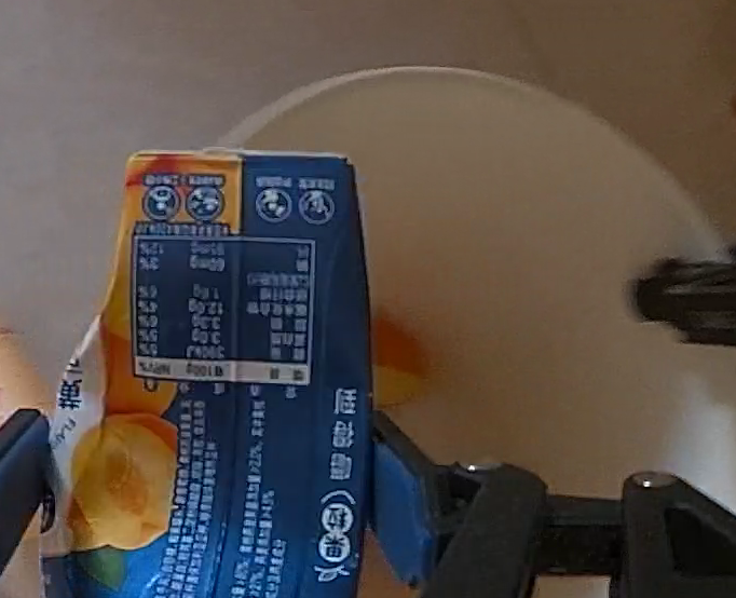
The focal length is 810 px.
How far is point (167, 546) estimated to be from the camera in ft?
0.382

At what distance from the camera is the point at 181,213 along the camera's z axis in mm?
125

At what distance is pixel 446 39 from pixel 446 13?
2.7 centimetres

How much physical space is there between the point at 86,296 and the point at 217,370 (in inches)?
15.49

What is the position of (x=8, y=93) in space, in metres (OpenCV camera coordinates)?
(-0.245, -0.142, 0.505)

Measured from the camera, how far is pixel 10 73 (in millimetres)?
510

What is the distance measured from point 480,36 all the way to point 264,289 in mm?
570

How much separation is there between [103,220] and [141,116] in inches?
3.28

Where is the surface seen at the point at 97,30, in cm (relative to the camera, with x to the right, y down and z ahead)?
(-19.2, -19.5, 54.1)

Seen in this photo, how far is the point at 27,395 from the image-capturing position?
0.381 metres

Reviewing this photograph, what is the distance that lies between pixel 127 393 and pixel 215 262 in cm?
2.4

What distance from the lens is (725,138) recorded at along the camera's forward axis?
2.334ft

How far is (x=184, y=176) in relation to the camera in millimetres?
126

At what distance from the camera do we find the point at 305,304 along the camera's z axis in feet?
0.412

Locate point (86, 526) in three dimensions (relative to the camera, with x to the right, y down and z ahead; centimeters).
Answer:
(-4.2, 3.6, 11.7)

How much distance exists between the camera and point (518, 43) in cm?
65.4

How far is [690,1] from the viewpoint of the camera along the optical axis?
763 mm

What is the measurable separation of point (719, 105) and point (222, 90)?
19.03 inches
